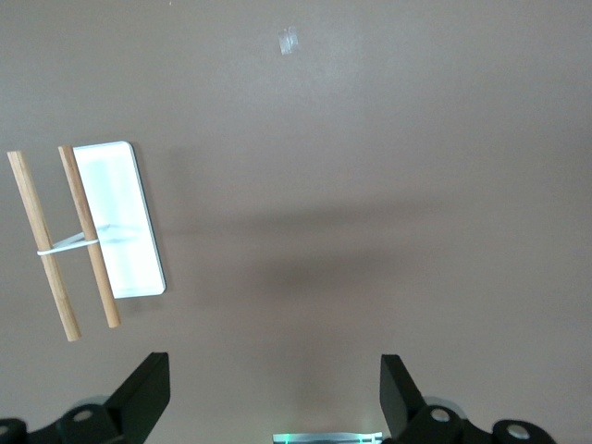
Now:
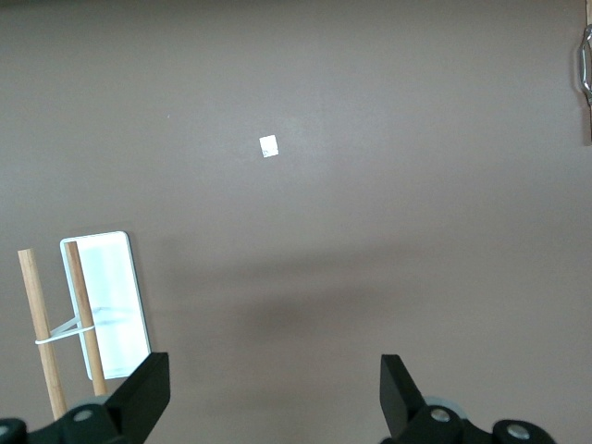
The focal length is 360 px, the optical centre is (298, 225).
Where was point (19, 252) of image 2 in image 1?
[9, 154]
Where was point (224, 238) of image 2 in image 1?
[237, 151]
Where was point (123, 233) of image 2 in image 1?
[127, 144]
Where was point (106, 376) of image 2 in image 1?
[116, 295]
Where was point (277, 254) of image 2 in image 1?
[296, 170]
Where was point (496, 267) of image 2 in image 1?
[548, 191]
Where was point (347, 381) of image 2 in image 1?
[368, 310]
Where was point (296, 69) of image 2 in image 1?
out of view
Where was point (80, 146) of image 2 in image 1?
[72, 41]
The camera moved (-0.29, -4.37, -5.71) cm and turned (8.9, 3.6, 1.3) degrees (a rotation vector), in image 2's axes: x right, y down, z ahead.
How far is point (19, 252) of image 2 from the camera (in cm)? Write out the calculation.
Same point in image 1: (9, 154)
Lens distortion: small
With the camera's turn undone = (9, 154) rotated by (-8.9, -3.6, -1.3) degrees = (-26, 216)
Parallax in x = -26 − 19 = -45 px
Pixels from centre = -26 − 298 = -324 px
Depth = (focal length × move right − pixels from centre × move ahead) ÷ parallax = (360 × (-0.29) − (-324) × (-5.71)) ÷ (-45) = (-104.4 − 1850.04) ÷ (-45) = -1954.44 ÷ (-45) = 43.4 cm
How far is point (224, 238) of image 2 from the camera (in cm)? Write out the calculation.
Same point in image 1: (237, 151)
Lens distortion: small
With the camera's turn undone = (237, 151) rotated by (-8.9, -3.6, -1.3) degrees = (214, 209)
Parallax in y = 209 − 238 = -29 px
Pixels from centre = 209 − 225 = -16 px
Depth = (focal length × move down − pixels from centre × move ahead) ÷ parallax = (360 × (-4.37) − (-16) × (-5.71)) ÷ (-29) = (-1573.2 − 91.36) ÷ (-29) = -1664.56 ÷ (-29) = 57.4 cm
